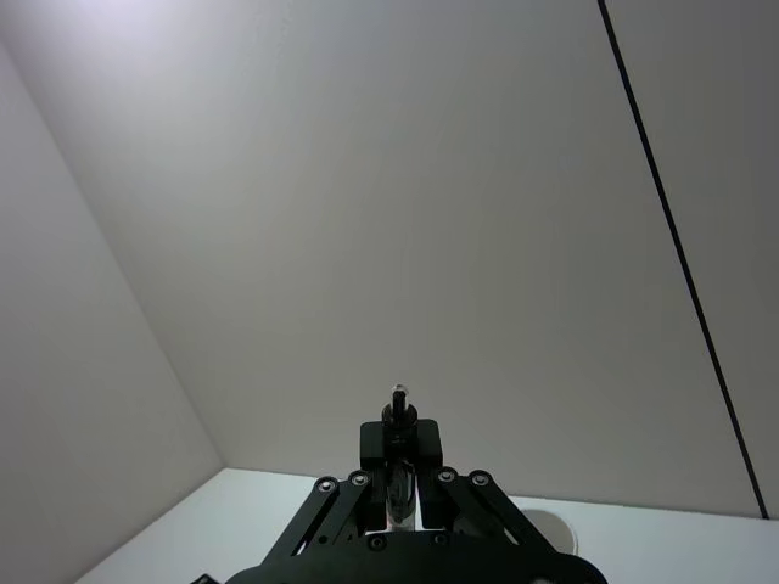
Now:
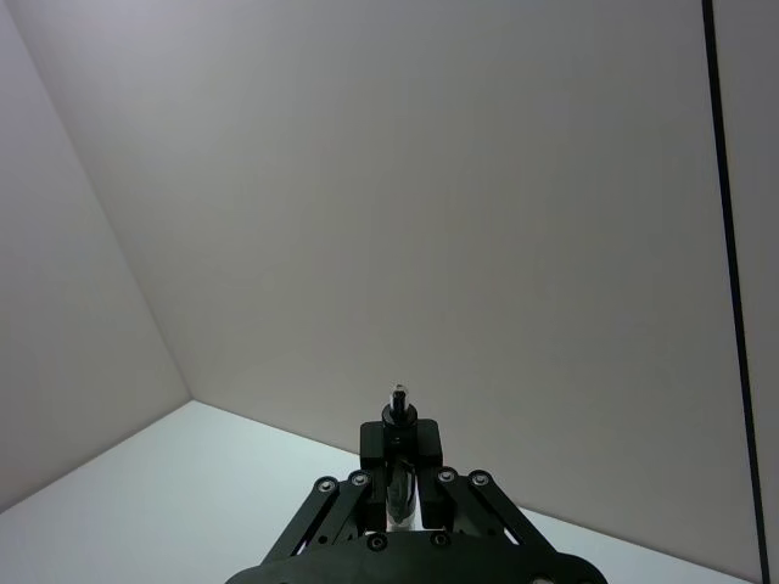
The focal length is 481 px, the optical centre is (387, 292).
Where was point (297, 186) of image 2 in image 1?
[333, 253]
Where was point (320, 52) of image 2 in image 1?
[350, 147]
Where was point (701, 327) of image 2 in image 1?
[673, 310]
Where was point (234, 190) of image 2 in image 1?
[274, 264]
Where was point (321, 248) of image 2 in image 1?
[358, 301]
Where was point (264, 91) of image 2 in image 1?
[302, 181]
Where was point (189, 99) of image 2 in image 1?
[231, 194]
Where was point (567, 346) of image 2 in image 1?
[576, 345]
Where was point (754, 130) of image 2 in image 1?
[675, 168]
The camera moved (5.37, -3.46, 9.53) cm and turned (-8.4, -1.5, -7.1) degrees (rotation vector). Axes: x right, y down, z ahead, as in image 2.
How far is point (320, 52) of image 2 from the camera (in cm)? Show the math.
In image 1: (350, 147)
Lens distortion: small
With the camera's turn undone = (350, 147) rotated by (8.4, 1.5, 7.1) degrees = (385, 63)
Parallax in x = 385 − 320 = 65 px
Pixels from centre = 385 − 387 = -2 px
Depth = (focal length × move right − pixels from centre × move ahead) ÷ parallax = (481 × 5.37 − (-2) × 9.53) ÷ 65 = (2582.97 − (-19.06)) ÷ 65 = 2602.03 ÷ 65 = 40.0 cm
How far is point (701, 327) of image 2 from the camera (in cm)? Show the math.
In image 1: (673, 310)
Lens distortion: small
With the camera's turn undone = (673, 310) rotated by (8.4, 1.5, 7.1) degrees = (690, 276)
Parallax in y = 276 − 327 = -51 px
Pixels from centre = 276 − 292 = -16 px
Depth = (focal length × move down − pixels from centre × move ahead) ÷ parallax = (481 × (-3.46) − (-16) × 9.53) ÷ (-51) = (-1664.26 − (-152.48)) ÷ (-51) = -1511.78 ÷ (-51) = 29.6 cm
